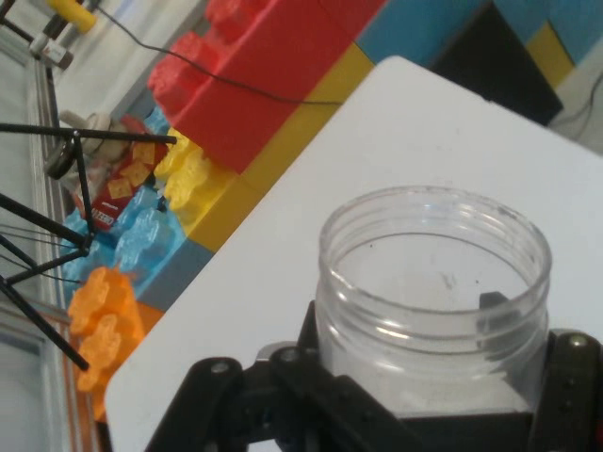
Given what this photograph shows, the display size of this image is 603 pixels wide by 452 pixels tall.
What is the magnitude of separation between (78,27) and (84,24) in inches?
1.00

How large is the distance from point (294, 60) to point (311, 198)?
1.091ft

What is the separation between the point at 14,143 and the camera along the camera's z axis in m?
1.684

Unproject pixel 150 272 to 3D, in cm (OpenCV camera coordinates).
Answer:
(-26.8, 8.3, 99.6)

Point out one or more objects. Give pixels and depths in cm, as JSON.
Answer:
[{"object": "red packet", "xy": [121, 184], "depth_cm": 108.6}]

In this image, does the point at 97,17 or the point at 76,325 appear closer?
the point at 76,325

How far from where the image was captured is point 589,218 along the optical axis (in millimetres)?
430

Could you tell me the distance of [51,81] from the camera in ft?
7.089

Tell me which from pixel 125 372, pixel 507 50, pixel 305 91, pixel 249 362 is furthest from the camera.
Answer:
pixel 507 50

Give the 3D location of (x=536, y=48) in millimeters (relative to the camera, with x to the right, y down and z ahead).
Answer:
(422, -322, 1049)

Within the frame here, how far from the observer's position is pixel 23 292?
3.631ft

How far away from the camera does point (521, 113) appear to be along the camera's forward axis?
1.083 m

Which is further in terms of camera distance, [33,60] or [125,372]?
[33,60]

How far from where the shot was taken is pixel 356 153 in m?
0.643

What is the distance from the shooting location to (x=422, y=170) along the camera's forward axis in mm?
564

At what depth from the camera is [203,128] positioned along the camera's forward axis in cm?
89.1

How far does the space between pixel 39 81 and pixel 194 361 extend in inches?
70.05

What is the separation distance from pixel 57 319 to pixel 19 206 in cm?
22.0
